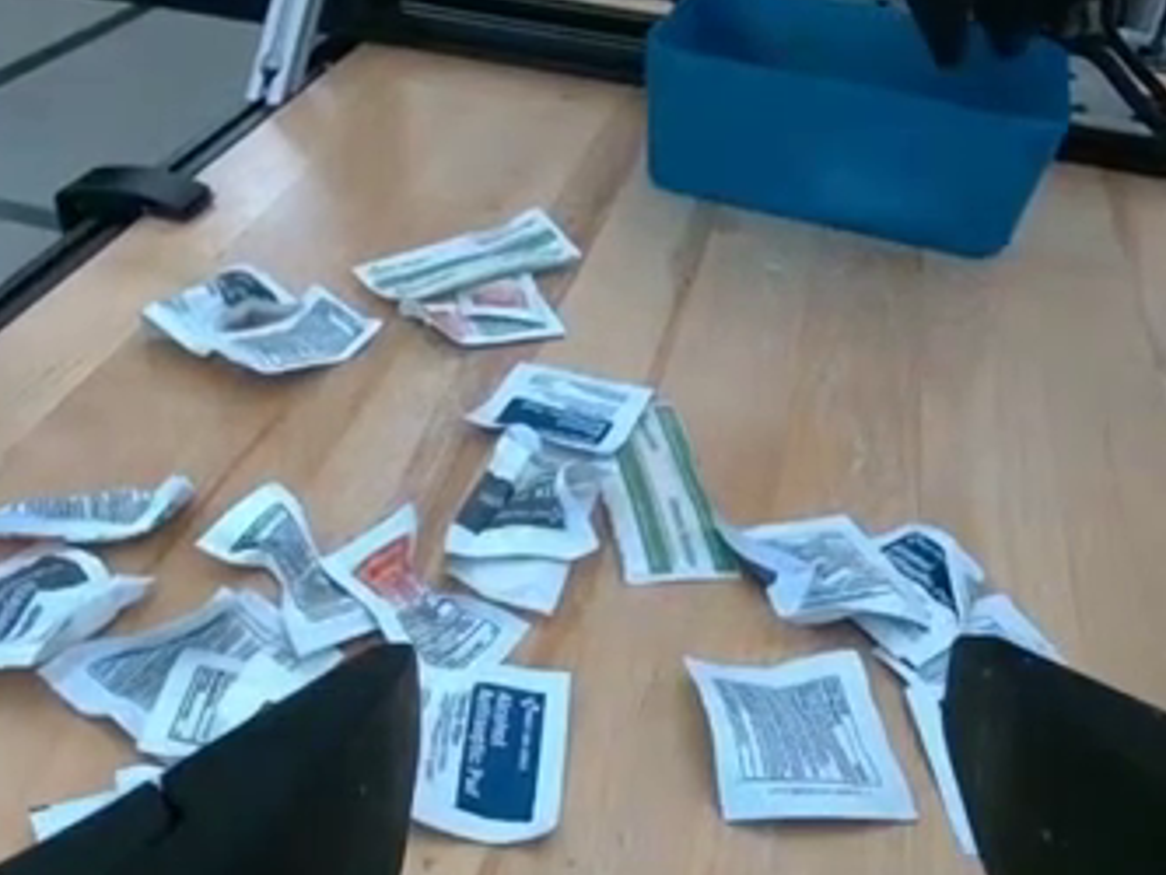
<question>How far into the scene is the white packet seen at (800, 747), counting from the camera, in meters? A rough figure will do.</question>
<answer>0.28 m</answer>
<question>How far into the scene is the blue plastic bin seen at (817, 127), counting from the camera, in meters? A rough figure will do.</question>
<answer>0.49 m</answer>
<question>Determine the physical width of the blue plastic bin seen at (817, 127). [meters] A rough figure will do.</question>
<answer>0.17 m</answer>
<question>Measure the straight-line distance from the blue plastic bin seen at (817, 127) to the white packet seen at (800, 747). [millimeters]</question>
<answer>309 mm</answer>
